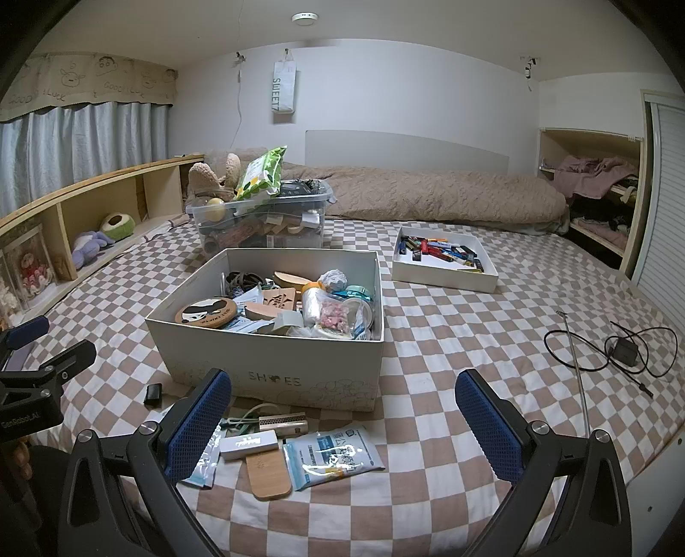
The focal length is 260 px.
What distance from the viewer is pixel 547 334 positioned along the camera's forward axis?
42.0 cm

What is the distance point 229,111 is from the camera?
1105mm

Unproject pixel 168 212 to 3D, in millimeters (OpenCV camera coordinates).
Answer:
(-873, -407, 1054)

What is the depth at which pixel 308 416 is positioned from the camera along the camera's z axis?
29.7 cm

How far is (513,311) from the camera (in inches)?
19.77

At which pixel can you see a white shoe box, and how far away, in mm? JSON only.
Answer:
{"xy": [273, 377], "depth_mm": 286}

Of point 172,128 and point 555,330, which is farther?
point 172,128

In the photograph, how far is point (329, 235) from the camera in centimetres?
88.7

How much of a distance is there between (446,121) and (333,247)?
102.9 centimetres

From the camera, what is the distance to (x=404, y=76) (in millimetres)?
1008

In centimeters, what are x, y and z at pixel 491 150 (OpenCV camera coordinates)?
(83.4, -82.2, 117.4)

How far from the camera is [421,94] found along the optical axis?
3.459 feet

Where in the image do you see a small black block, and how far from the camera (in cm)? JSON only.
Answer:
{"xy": [153, 394], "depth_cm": 27.0}

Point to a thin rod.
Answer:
(576, 368)

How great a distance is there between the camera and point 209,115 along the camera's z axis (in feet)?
3.62

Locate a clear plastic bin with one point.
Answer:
(260,219)

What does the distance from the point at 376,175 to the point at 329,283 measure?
0.90 meters

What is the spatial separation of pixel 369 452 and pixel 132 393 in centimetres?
34.1

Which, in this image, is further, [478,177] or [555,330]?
[478,177]

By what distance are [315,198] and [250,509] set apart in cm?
59.9

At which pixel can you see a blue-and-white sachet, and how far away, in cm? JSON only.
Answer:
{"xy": [331, 456], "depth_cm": 23.7}

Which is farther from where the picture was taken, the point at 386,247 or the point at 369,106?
the point at 369,106

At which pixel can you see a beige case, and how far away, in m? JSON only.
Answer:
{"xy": [283, 421], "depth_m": 0.268}
